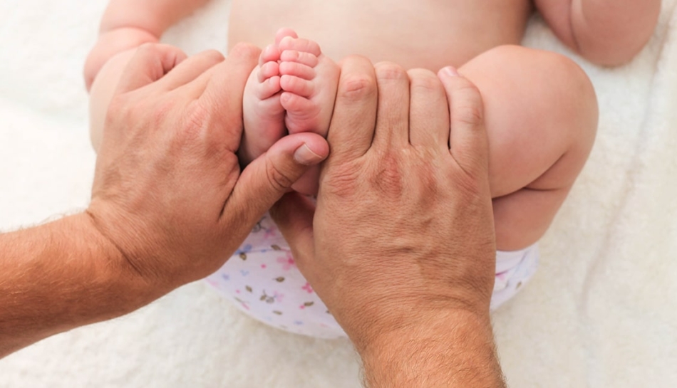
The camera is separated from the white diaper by 50.5 centimetres.
